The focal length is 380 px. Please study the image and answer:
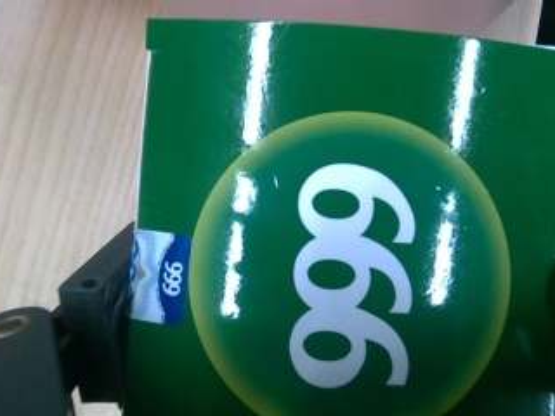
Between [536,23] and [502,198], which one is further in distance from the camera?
[536,23]

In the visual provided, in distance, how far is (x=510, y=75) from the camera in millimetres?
69

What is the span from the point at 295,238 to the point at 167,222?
24 millimetres

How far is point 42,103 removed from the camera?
0.666ft

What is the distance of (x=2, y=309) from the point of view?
19.3 centimetres

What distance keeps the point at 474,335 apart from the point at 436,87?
0.152 ft

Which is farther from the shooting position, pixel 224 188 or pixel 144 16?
pixel 144 16

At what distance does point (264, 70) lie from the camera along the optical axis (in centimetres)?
7.0

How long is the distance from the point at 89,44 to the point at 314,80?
0.609 ft

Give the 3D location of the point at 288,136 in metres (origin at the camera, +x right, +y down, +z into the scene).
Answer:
(0.002, -0.013, 0.070)

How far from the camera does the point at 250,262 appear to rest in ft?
0.23

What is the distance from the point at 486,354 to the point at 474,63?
2.13 inches

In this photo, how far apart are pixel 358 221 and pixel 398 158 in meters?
0.01

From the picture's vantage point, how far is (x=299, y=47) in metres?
0.07

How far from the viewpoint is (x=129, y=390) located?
0.07 m

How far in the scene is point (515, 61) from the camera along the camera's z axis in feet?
0.23

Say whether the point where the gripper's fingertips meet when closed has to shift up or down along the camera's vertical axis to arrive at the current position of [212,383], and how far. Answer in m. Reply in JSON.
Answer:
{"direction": "down", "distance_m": 0.025}

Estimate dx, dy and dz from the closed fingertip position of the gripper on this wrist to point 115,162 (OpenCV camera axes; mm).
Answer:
(-97, -32, 85)

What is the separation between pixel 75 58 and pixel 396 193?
205 mm

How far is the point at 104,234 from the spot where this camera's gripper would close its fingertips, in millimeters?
130

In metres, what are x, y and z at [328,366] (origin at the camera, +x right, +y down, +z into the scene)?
(0.009, 0.029, 0.068)

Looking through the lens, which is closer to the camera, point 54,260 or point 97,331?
point 97,331

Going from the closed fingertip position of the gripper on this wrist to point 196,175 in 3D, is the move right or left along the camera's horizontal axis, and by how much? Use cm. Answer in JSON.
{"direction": "left", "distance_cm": 2.8}

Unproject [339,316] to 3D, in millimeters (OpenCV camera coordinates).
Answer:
(11, 20, 68)

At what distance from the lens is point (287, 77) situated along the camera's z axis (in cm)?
7.0
